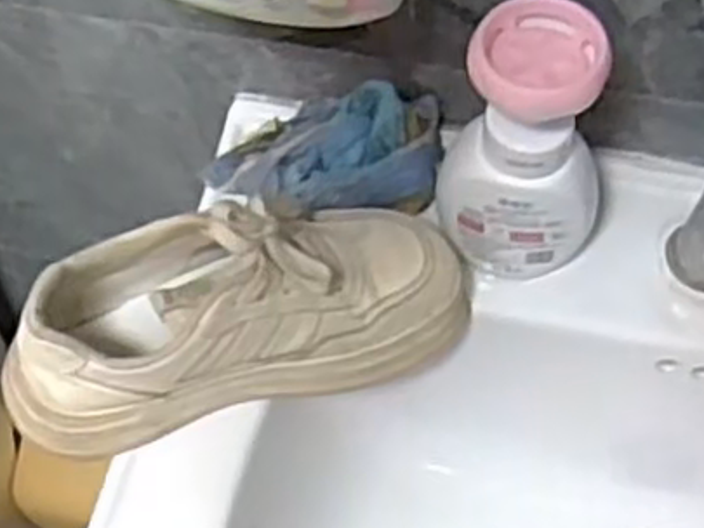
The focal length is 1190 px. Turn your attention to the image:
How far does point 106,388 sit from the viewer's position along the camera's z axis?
22.09 inches

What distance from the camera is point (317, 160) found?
0.660 meters

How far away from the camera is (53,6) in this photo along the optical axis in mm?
695

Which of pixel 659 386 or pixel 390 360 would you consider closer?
pixel 390 360

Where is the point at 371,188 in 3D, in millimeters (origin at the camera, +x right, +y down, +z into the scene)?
(10, -42, 657)

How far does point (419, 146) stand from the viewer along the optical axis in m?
0.659

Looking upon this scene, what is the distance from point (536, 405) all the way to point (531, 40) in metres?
0.277

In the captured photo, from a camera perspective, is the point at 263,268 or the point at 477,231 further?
the point at 477,231

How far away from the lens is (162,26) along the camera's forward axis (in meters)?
0.689

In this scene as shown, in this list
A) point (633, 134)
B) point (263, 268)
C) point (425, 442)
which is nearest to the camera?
point (263, 268)

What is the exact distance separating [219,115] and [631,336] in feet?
0.923

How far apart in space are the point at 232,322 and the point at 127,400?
2.70 inches

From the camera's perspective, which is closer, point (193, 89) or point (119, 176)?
point (193, 89)

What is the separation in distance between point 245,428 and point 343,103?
0.185 m

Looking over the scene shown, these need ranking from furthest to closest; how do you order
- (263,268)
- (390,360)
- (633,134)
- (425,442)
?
(425,442)
(633,134)
(390,360)
(263,268)

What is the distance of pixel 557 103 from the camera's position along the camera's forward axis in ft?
1.805

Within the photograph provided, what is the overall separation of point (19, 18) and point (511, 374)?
0.380m

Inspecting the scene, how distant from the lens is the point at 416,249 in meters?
0.623

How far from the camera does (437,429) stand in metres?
0.768

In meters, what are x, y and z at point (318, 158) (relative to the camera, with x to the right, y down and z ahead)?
(-0.018, -0.059, 0.660)

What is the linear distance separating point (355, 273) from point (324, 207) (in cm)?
6.9

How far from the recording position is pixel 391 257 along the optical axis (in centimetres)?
61.7

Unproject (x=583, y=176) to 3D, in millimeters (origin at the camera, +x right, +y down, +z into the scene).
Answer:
(119, -46, 622)
